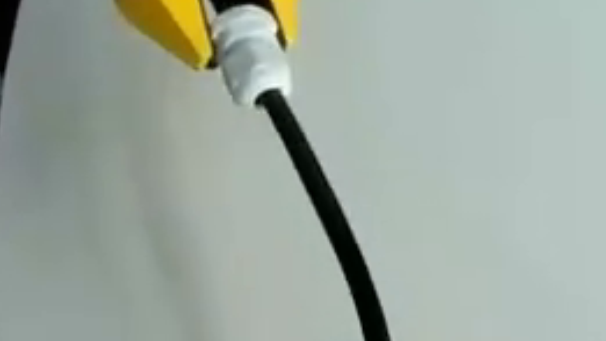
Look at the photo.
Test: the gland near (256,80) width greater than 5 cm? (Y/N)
N
